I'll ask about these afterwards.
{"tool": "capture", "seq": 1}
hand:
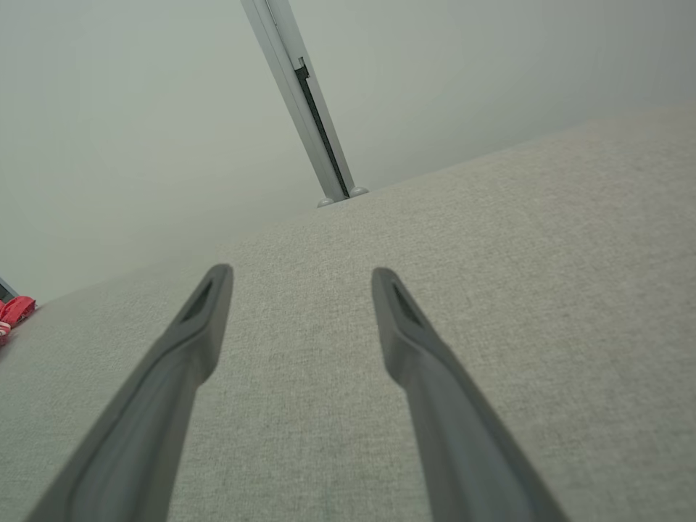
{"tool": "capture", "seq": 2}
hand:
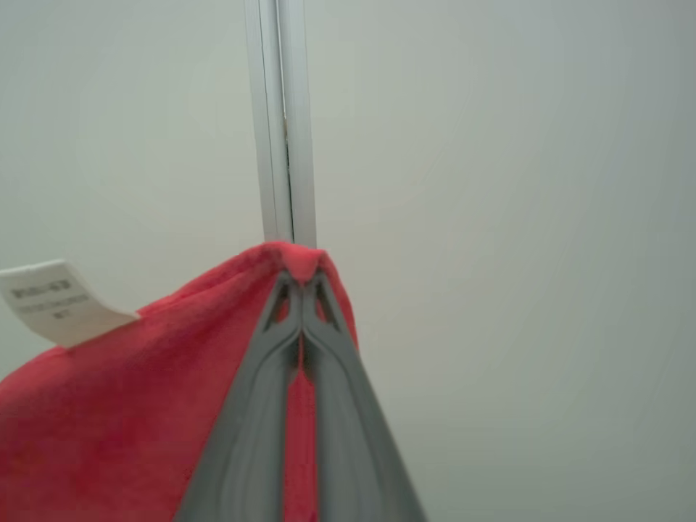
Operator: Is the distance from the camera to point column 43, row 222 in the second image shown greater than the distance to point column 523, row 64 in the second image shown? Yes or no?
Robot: Yes
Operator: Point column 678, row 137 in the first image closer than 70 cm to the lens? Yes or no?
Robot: Yes
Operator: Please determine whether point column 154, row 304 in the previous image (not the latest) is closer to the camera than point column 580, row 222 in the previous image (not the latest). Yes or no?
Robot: No
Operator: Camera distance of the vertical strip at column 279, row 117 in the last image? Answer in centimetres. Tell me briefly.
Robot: 44.8 cm, roughly.
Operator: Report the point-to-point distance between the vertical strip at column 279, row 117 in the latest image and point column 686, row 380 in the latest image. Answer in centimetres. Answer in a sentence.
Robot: I get 60.1 cm.
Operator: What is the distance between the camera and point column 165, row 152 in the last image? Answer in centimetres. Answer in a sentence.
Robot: I'd estimate 46.1 cm.
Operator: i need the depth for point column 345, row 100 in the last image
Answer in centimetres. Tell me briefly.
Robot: 43.6 cm or so.
